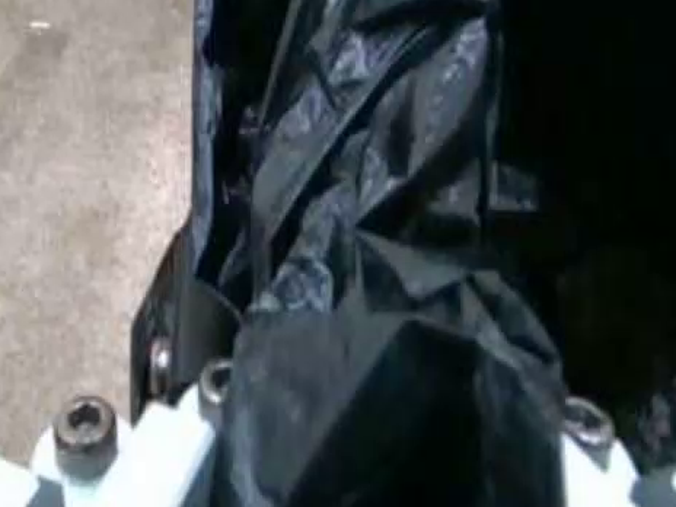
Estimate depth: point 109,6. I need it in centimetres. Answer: 81.0cm
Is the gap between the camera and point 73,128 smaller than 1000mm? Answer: yep
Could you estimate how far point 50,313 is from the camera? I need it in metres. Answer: 0.536m
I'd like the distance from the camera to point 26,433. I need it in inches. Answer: 18.6in
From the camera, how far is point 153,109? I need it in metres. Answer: 0.718m
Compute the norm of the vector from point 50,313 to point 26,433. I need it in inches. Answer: 3.4in
